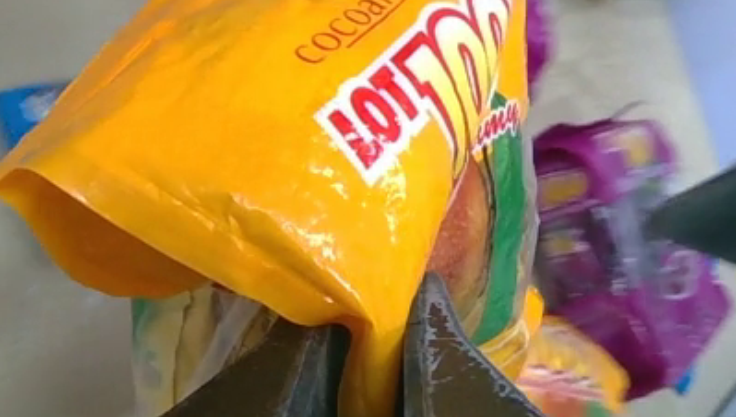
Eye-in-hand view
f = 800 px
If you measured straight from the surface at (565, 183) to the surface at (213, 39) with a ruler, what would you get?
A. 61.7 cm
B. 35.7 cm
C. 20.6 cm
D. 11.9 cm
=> B
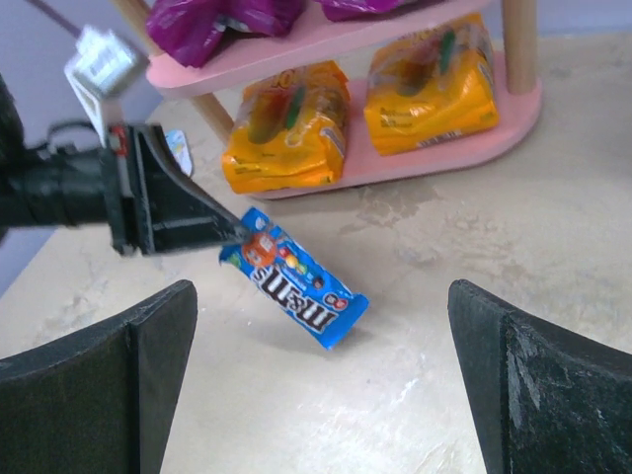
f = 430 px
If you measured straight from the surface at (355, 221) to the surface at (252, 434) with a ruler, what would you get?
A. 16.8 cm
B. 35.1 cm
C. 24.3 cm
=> C
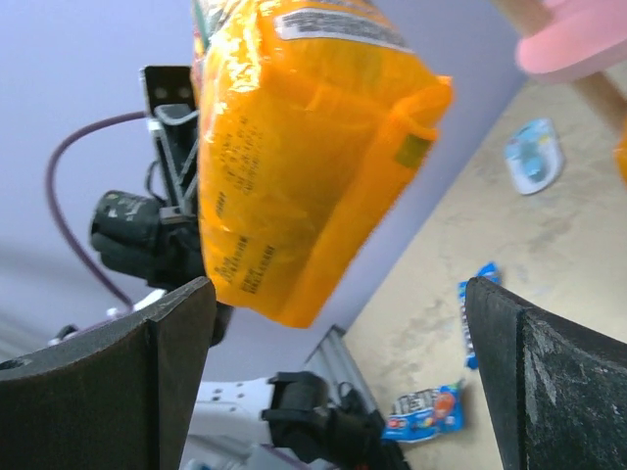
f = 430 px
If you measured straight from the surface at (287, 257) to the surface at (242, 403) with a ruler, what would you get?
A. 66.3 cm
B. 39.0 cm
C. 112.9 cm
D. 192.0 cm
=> B
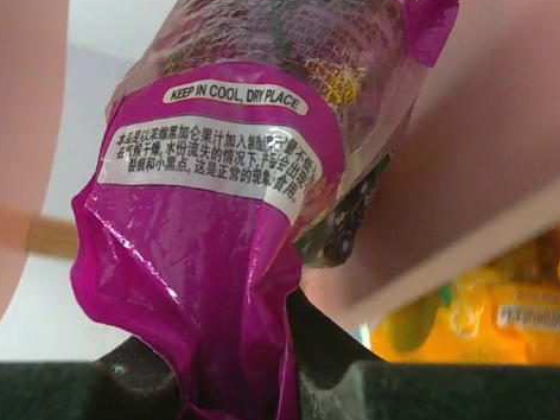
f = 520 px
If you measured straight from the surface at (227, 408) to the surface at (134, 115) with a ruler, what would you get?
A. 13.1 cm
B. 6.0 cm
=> B
